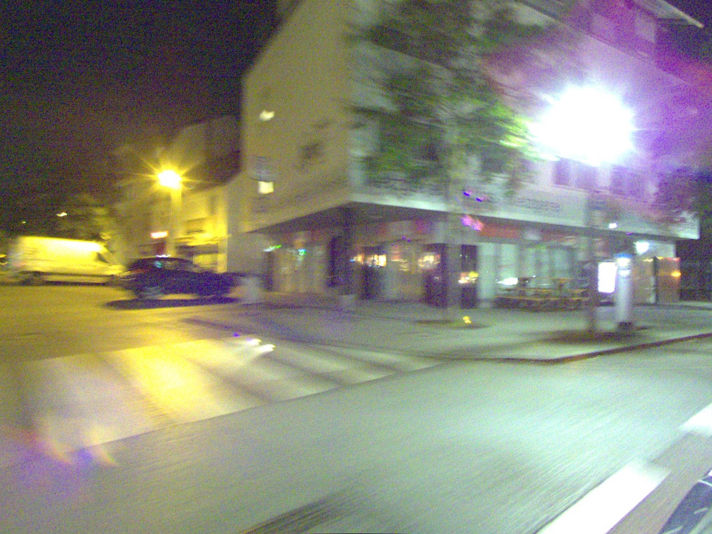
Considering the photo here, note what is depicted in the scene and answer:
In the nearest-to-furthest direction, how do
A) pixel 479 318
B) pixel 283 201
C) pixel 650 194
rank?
pixel 479 318
pixel 283 201
pixel 650 194

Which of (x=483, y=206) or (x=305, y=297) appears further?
(x=305, y=297)

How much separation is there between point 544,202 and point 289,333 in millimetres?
12011

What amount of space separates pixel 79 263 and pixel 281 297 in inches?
580

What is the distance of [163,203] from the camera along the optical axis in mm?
31812

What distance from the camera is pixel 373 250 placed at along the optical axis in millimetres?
17211

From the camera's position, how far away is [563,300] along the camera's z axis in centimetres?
1841

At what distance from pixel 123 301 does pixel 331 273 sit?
8.00 m

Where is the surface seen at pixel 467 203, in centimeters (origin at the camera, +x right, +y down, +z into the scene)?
(370, -204, 1466)

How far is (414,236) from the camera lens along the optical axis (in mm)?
16023

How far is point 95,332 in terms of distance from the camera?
8.99 m

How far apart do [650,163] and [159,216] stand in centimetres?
3195

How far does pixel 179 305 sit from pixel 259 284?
13.1 m

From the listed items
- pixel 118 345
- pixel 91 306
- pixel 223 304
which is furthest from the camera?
pixel 223 304

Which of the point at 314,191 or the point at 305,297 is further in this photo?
the point at 305,297

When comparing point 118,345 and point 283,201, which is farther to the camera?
point 283,201

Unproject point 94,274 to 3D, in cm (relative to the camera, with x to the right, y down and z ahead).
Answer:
(-1545, 44, 2619)

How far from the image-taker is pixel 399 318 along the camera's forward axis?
11.5 meters

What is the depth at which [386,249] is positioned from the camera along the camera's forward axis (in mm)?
17420

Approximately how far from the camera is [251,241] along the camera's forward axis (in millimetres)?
27551

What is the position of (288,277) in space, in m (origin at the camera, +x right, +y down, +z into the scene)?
(-3.30, 0.49, 21.71)

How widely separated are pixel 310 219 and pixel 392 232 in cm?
321

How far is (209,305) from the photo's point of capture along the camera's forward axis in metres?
14.9
